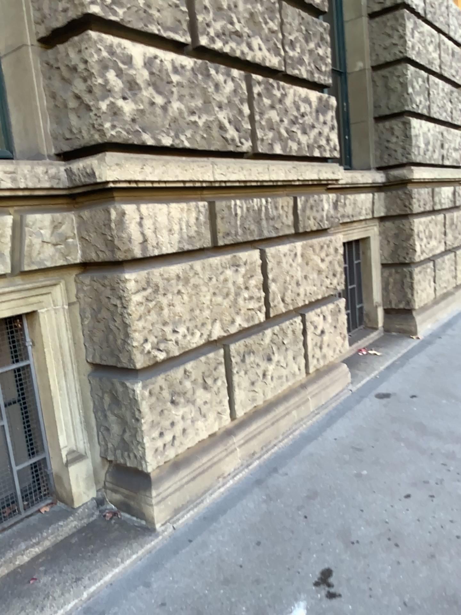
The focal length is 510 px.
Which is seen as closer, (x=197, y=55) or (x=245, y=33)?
(x=197, y=55)

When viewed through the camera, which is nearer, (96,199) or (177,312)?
(96,199)

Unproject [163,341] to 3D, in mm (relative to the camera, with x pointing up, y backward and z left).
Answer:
(-199, -2496, 326)

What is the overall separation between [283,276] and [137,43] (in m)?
1.62

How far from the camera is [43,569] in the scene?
220cm

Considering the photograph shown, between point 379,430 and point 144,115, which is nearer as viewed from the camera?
point 144,115

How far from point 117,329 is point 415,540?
168 centimetres

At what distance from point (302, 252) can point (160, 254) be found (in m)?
1.29

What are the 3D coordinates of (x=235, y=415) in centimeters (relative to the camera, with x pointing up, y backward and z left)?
(-67, -297, -3)

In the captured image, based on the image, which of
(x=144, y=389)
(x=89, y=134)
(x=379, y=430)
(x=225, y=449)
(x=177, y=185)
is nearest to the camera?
(x=89, y=134)

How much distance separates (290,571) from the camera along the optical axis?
2152 millimetres

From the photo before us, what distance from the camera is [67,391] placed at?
8.09 feet

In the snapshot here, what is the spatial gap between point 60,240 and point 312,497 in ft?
6.00

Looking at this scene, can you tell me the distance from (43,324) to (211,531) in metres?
1.28

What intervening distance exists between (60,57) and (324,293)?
233 cm

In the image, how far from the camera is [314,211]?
3.71 meters

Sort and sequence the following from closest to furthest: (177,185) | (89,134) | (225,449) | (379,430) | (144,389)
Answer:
(89,134) < (144,389) < (177,185) < (225,449) < (379,430)

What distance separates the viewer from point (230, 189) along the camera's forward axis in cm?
289

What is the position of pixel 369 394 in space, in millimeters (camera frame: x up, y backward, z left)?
(-745, -4047, -1121)

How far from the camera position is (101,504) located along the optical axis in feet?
8.39

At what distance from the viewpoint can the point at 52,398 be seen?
2.44 m

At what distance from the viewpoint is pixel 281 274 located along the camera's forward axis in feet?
10.8

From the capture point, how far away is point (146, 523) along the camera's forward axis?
8.18 ft
